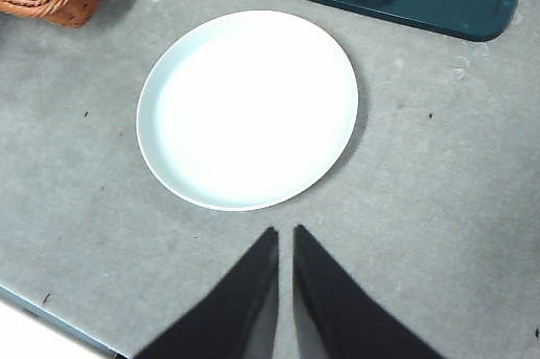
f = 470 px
width across the plate at [246, 117] = 18.6 centimetres.
camera depth of the plate at [246, 117] = 40.0 centimetres.
